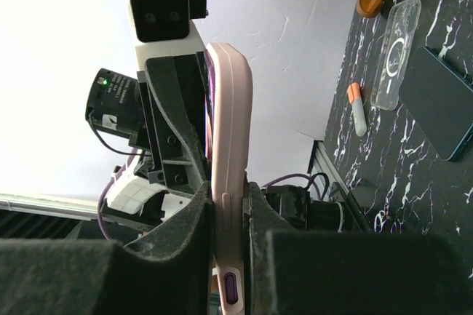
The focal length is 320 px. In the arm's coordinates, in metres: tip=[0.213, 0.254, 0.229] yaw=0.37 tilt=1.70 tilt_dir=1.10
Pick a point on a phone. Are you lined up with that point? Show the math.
Phone: pixel (449, 107)
Where the gripper would land if it went straight down: right of the image
Error right in the image ≈ 0.092 m, after correcting for the viewing angle (in raw pixels, the point is left of the landing spot)
Error up in the image ≈ 0.164 m
Image right, in the arm's axes = (cos(yaw), sin(yaw)) = (cos(0.37), sin(0.37)) = (0.932, 0.362)
Image up, in the arm's axes = (-sin(yaw), cos(yaw)) = (-0.362, 0.932)
Move = error right × image right + error up × image up = 0.092 × (0.932, 0.362) + 0.164 × (-0.362, 0.932) = (0.026, 0.186) m
Goal = tip + move = (0.213, 0.254) + (0.026, 0.186) = (0.239, 0.440) m
Distance to move = √(0.026² + 0.186²) = 0.188 m
Lined up (within 0.02 m)? 0.188 ≥ 0.02, so no
